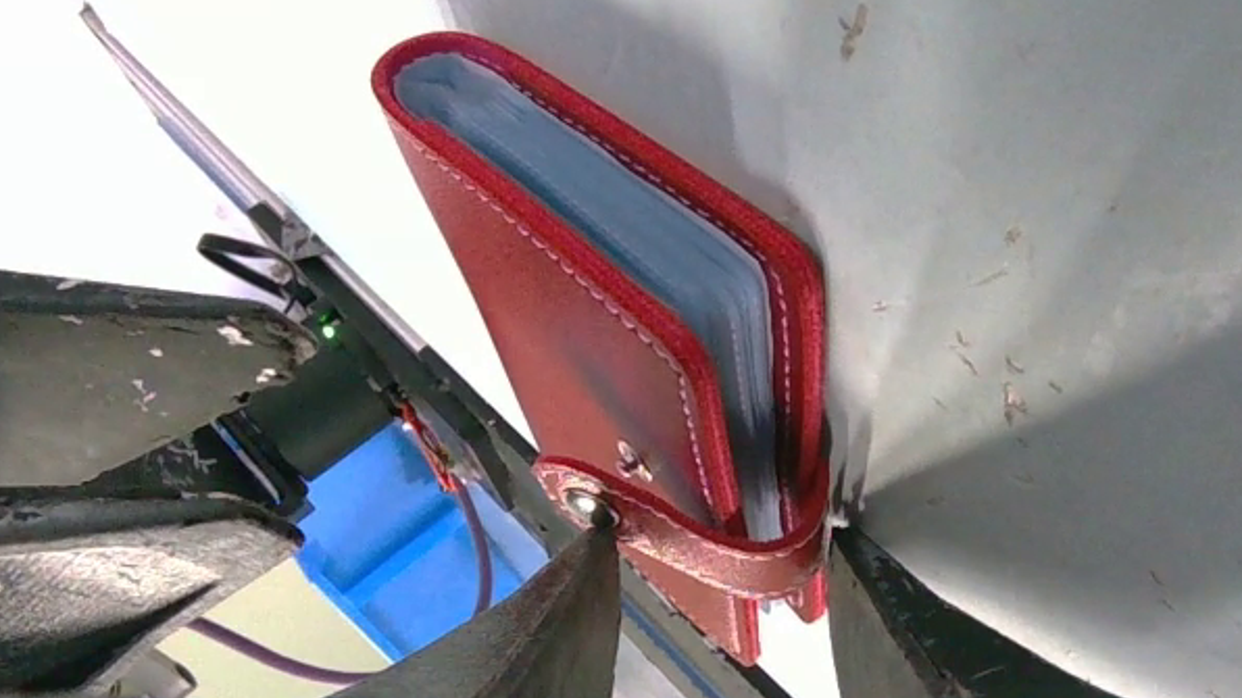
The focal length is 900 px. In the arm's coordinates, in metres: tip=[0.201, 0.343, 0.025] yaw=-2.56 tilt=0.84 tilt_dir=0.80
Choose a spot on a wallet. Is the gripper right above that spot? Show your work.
Wallet: pixel (651, 292)
Spot straight below the gripper: (725, 540)
Error right in the image ≈ -0.011 m
Error up in the image ≈ 0.055 m
Image right, in the arm's axes = (cos(yaw), sin(yaw)) = (cos(-2.56), sin(-2.56)) = (-0.836, -0.549)
Image up, in the arm's axes = (-sin(yaw), cos(yaw)) = (0.549, -0.836)
Move = error right × image right + error up × image up = -0.011 × (-0.836, -0.549) + 0.055 × (0.549, -0.836) = (0.039, -0.040) m
New position = tip + move = (0.201, 0.343) + (0.039, -0.040) = (0.240, 0.303) m
Distance to move = √(0.039² + (-0.040)²) = 0.056 m
Lined up (within 0.02 m)? 0.056 ≥ 0.02, so no
